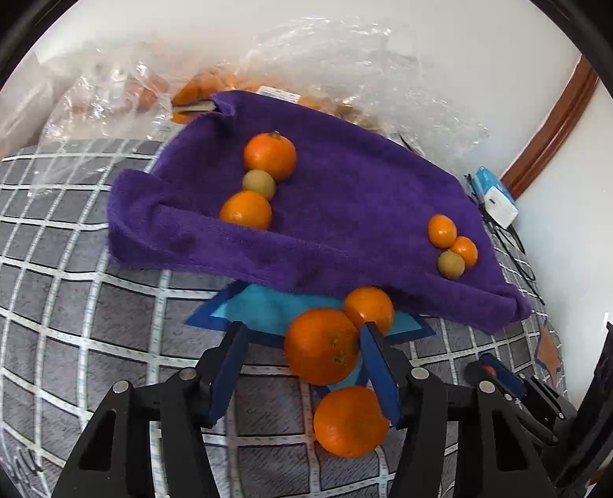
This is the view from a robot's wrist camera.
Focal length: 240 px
### What's the camera's distance to pixel (230, 451)?
About 3.1 inches.

### How far off is pixel (108, 247) from pixel (259, 336)?
About 4.1 inches.

### Please determine whether pixel (387, 166) is closer to the camera than pixel (259, 336). (Y/N)
N.

### How much farther from the camera is pixel (502, 198) than pixel (170, 90)?
About 7.2 inches.

### Is pixel (108, 247) less than 9 inches from the camera? (Y/N)
Y.

### Could you estimate how far pixel (413, 104) is from the camera?
About 12.3 inches.

### Work out how far pixel (387, 166) is from pixel (413, 104).
About 5.9 inches.

### Roughly how far is pixel (230, 451) from pixel (502, 198) in the actual scene?
About 21.6 inches.

